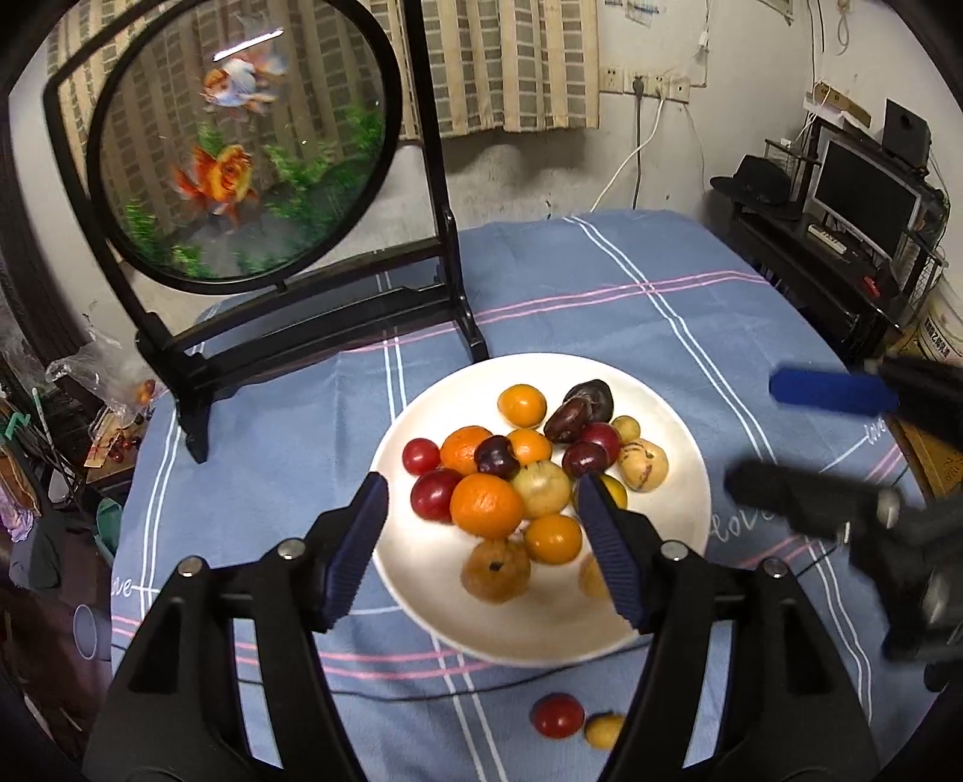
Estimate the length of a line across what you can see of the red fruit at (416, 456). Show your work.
Actual span ≈ 2.9 cm
Edge pixels: (402, 456), (440, 456)
Apparent span = 440 - 402 = 38 px
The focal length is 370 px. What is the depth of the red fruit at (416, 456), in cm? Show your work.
Depth = focal length * actual span / apparent span = 370 * 2.9 / 38 = 28.2 cm
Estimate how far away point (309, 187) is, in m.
0.259
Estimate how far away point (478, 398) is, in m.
0.320
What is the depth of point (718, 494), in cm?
24.8
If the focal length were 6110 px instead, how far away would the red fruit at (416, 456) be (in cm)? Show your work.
Depth = focal length * actual span / apparent span = 6110 * 2.9 / 38 = 466.3 cm
